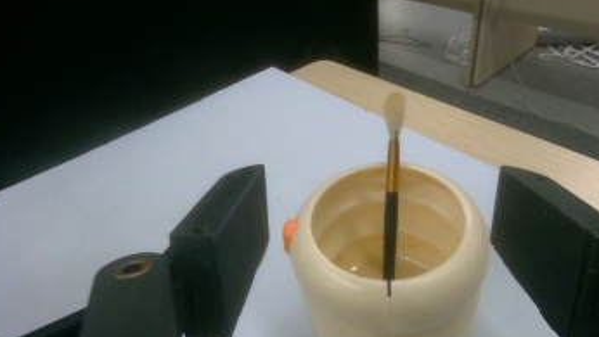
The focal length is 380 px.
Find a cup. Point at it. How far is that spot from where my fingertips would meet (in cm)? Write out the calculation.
Where the fingertips would meet: pixel (375, 186), depth ≈ 11.2 cm
Cup: pixel (400, 332), depth ≈ 17.3 cm
Ahead = object depth − fingertip depth = 17.3 − 11.2 = 6.1 cm
Right of the fingertips ≈ 1.7 cm
Down from the fingertips ≈ 7.1 cm
Total distance = √(ahead² + right² + down²) = √(6.1² + 1.7² + 7.1²) = 9.5 cm
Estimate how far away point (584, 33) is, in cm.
138.8
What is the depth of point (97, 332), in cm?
5.0
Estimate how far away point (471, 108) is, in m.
1.665
